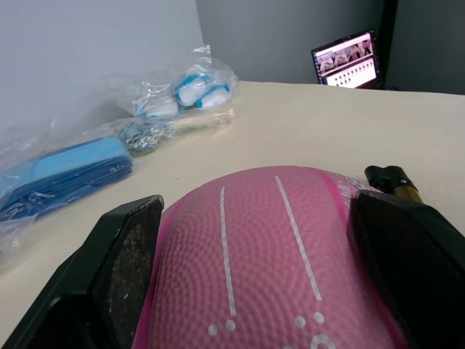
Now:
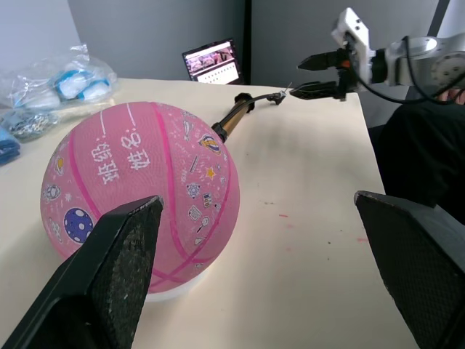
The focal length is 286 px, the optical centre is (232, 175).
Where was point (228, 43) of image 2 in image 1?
[367, 36]
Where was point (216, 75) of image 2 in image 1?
[349, 75]
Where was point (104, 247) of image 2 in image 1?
on the gripper
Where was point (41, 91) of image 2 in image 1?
[161, 98]
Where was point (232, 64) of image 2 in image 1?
[370, 61]
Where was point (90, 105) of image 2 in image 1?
[207, 115]
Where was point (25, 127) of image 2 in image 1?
[140, 140]
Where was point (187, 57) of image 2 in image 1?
[316, 54]
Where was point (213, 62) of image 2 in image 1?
[347, 59]
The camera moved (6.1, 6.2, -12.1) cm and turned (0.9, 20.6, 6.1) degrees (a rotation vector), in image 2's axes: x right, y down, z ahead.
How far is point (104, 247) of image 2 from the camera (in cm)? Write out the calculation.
Same point in image 1: it moves with the camera, so can't triangulate
Estimated depth ≈ 6.3 cm
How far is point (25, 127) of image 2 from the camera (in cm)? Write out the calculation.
Same point in image 1: (140, 140)
Lens distortion: small
Without the rotation = (140, 140) rotated by (-0.9, -20.6, -6.1) degrees = (2, 156)
Parallax in y = 156 - 127 = 29 px
Pixels from centre = 156 - 175 = -19 px
Depth = (focal length * move down - pixels from centre * move ahead) / parallax = (286 * 6.2 - (-19) * (-12.1)) / 29 = (1773.2 - 229.9) / 29 = 1543.3 / 29 = 53.2 cm
